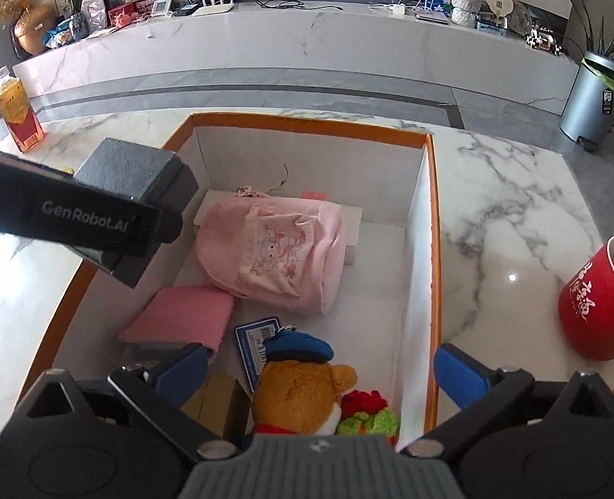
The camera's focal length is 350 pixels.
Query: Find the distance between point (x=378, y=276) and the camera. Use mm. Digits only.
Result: 318
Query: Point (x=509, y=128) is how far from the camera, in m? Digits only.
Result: 1.246
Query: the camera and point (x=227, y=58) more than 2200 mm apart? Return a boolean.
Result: false
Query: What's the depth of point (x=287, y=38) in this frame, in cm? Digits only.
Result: 143.1
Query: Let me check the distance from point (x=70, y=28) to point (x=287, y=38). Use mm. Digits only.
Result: 1400
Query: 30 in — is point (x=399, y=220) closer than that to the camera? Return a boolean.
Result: true
